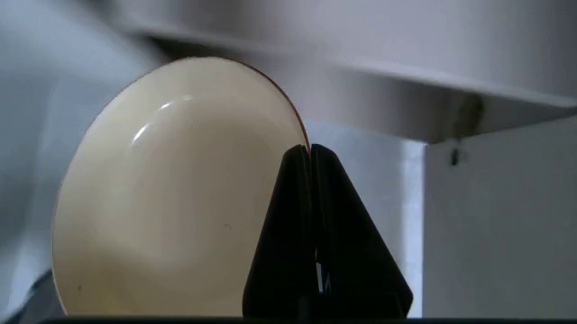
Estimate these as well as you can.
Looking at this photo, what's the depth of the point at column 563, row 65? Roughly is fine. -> 23 centimeters.
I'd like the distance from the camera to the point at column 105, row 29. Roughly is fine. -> 24 centimeters.
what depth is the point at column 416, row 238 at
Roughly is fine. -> 62 centimeters.
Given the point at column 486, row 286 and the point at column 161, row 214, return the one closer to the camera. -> The point at column 161, row 214.
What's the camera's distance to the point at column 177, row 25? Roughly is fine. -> 25 centimeters.
